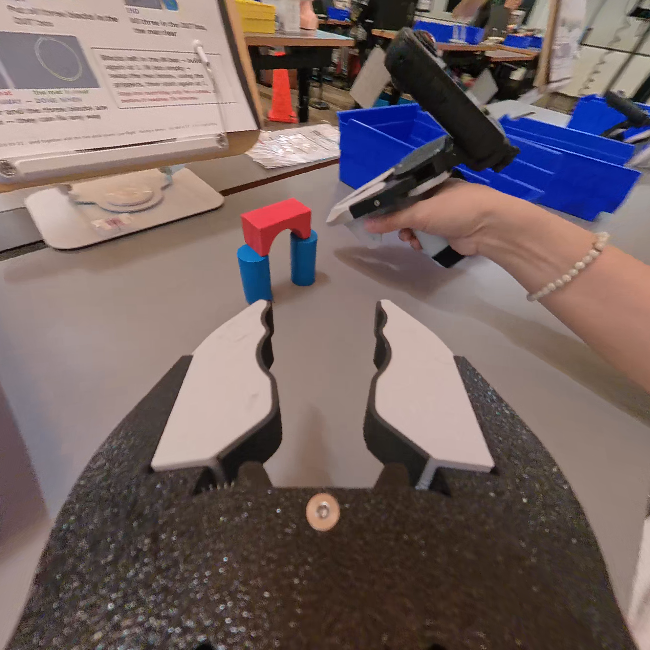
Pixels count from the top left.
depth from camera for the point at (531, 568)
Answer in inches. 1.7 in
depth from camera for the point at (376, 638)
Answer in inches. 1.4 in
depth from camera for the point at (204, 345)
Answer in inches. 3.7 in
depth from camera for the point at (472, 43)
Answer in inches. 108.3 in
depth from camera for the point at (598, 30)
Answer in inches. 184.9 in
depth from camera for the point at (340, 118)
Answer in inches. 17.3 in
